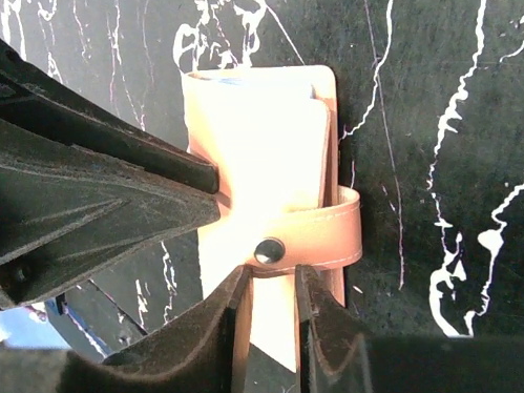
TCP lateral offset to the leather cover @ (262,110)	Left 0.1 inches.
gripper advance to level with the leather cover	1.8 inches.
